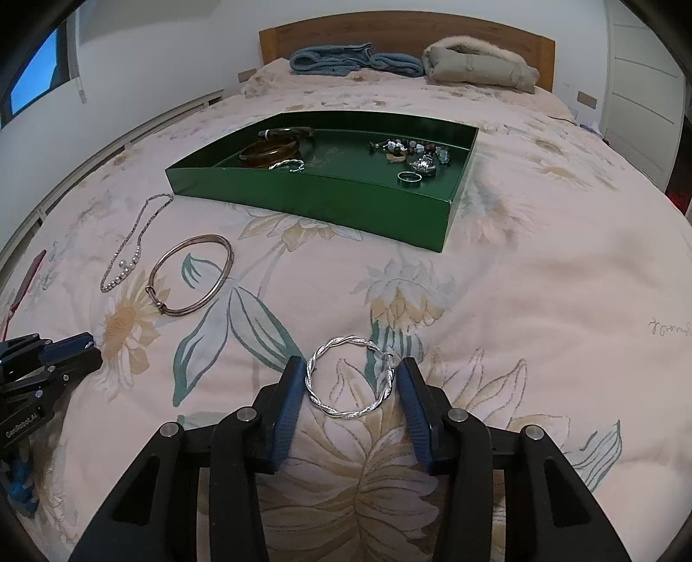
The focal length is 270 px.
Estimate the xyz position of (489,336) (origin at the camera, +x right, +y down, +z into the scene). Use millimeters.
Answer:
(61, 18, 106)

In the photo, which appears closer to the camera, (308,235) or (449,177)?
(308,235)

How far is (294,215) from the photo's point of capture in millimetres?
181

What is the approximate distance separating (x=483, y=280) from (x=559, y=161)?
0.306 metres

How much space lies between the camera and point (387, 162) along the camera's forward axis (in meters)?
0.235

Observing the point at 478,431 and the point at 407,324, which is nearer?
the point at 478,431

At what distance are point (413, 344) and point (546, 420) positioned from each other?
0.068 metres

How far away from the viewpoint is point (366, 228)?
16.0 centimetres

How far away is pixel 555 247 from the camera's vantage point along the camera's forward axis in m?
0.136

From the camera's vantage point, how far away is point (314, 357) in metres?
0.109

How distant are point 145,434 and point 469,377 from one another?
0.148 meters

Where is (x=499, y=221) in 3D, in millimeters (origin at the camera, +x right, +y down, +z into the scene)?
(100, -49, 156)

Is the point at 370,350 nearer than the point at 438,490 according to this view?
No

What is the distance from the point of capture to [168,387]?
0.101m

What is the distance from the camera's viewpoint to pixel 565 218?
0.157m

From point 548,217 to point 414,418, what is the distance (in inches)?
7.18

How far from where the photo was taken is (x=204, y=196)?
0.220 m

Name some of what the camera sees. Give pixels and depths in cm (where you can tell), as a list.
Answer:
- tray (310, 193): 16.3 cm
- silver bracelet (290, 163)
- ring (409, 178)
- twisted silver bangle (350, 378)
- red strap (25, 285)
